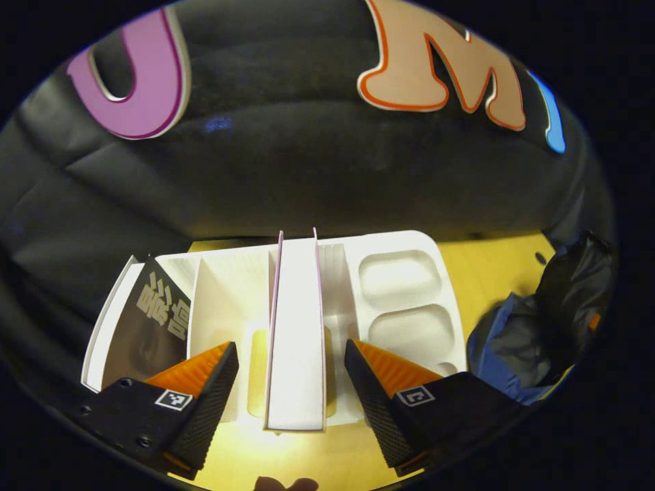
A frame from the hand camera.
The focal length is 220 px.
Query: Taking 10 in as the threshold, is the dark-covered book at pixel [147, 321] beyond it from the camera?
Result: no
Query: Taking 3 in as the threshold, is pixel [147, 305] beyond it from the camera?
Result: yes
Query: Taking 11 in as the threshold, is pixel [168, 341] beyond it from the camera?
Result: no
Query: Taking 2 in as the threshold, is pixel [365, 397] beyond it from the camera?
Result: yes
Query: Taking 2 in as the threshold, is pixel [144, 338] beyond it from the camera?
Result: yes
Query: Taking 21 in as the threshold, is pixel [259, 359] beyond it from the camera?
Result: no
